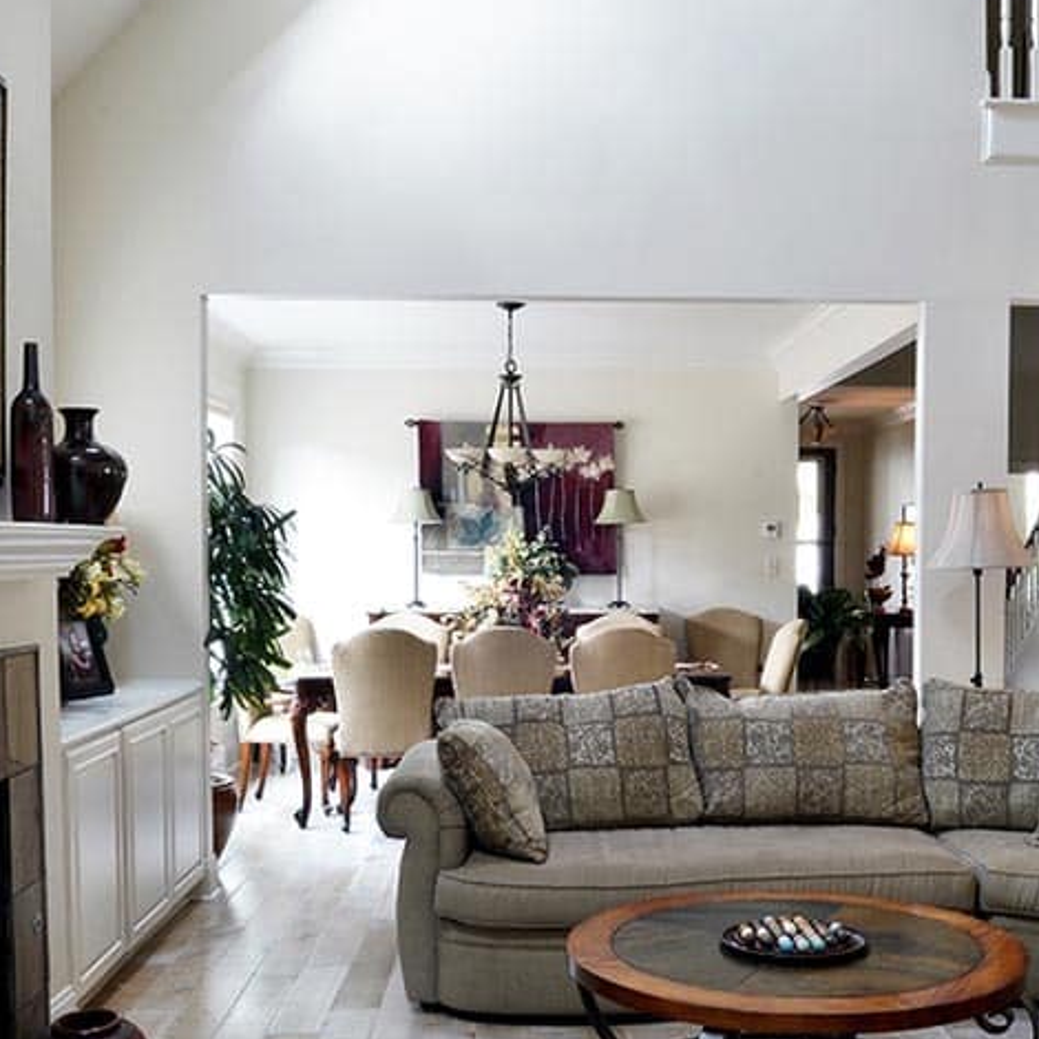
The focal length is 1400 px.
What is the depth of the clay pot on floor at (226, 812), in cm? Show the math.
Edges: (218, 775), (221, 858)
Real span ≈ 32.1 cm
Span in pixels = √((221 - 218)² + (858 - 775)²) = 83 px
Depth = focal length × real span / span in pixels = 1400 × 32.1 / 83 = 541.4 cm
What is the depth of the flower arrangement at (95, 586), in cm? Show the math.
Edges: (108, 538), (108, 626)
Real span ≈ 28.5 cm
Span in pixels = 626 - 538 = 88 px
Depth = focal length × real span / span in pixels = 1400 × 28.5 / 88 = 453.4 cm
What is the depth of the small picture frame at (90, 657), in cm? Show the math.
Edges: (83, 619), (88, 700)
Real span ≈ 26.7 cm
Span in pixels = √((88 - 83)² + (700 - 619)²) = 81 px
Depth = focal length × real span / span in pixels = 1400 × 26.7 / 81 = 461.5 cm
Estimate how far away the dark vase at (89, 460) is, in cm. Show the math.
Edges: (92, 408), (89, 525)
Real span ≈ 33.5 cm
Span in pixels = √((92 - 89)² + (525 - 408)²) = 117 px
Depth = focal length × real span / span in pixels = 1400 × 33.5 / 117 = 400.9 cm
